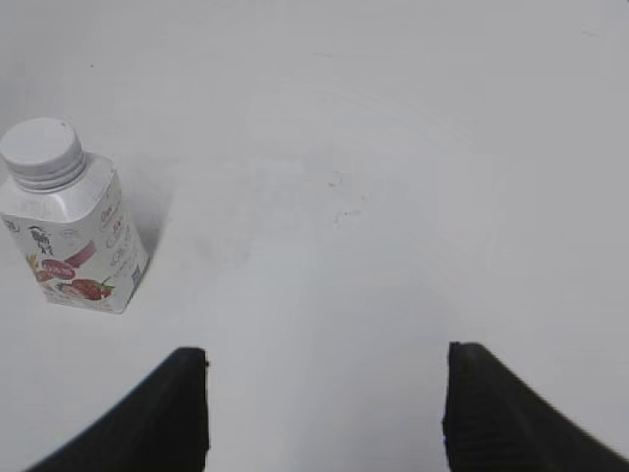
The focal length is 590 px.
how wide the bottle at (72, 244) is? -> approx. 6.4 cm
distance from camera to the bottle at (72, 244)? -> approx. 32.5 cm
